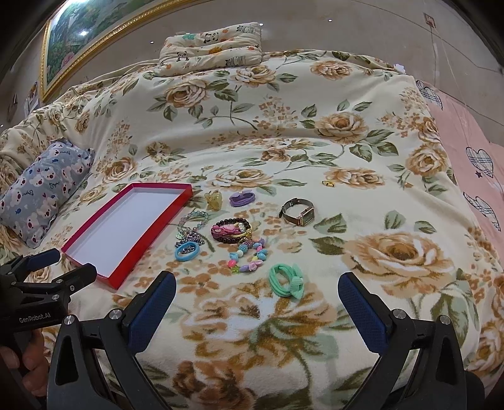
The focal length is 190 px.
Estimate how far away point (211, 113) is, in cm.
61.5
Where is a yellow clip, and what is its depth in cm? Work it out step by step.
Location: (213, 199)
Endpoints: (212, 191), (215, 211)
Size in pixels = √((215 − 212)² + (211 − 191)²) = 20 px
Actual size ≈ 4.1 cm
Distance = focal length × actual size / size in pixels = 190 × 4.1 / 20 = 38.9 cm
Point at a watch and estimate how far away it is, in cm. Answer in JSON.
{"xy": [298, 213], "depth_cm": 33.4}
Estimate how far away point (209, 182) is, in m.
0.475
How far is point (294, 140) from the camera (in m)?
0.610
